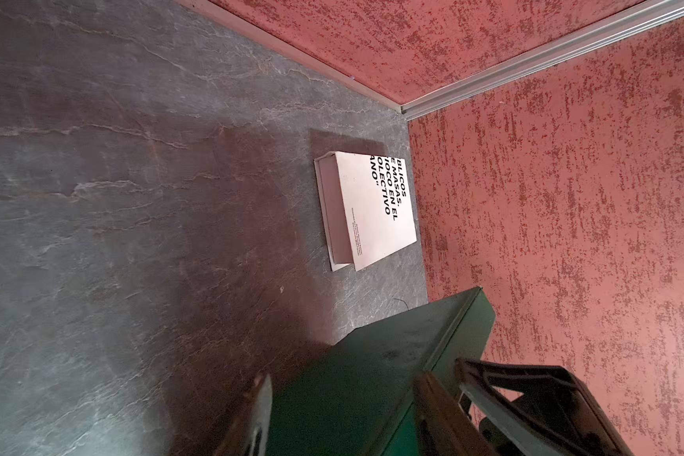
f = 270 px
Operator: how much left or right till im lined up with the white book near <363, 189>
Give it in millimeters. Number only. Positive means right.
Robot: 34
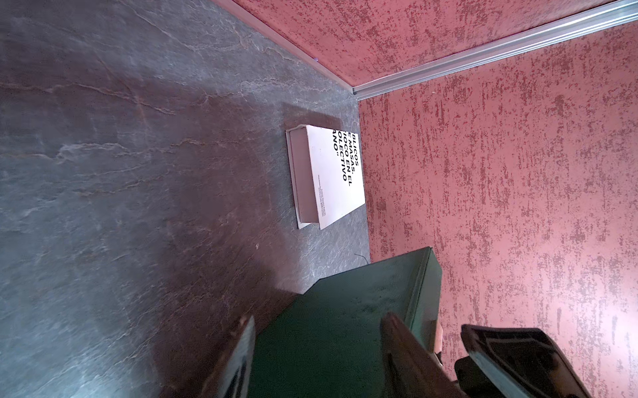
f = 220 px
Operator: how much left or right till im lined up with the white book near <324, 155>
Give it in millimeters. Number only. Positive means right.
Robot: 14
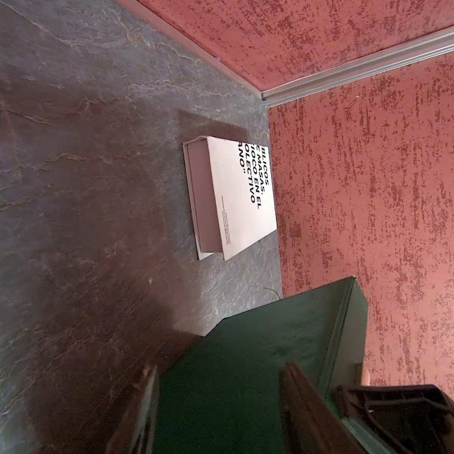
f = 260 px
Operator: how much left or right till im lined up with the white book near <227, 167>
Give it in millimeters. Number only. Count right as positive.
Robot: 13
